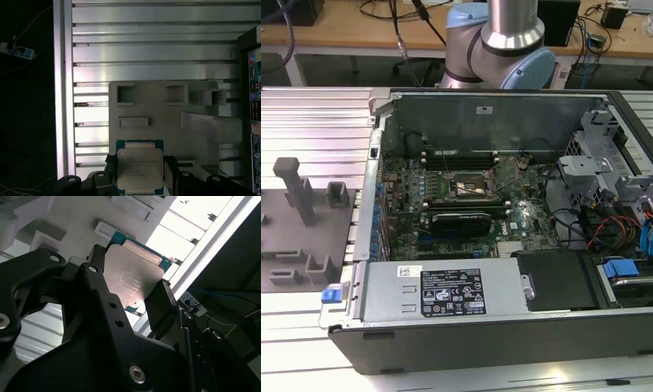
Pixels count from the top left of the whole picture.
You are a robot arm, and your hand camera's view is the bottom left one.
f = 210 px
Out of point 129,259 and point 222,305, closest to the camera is point 129,259.
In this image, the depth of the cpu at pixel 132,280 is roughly 14.6 centimetres.
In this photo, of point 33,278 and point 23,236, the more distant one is point 23,236.
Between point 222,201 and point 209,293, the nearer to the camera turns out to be point 222,201.
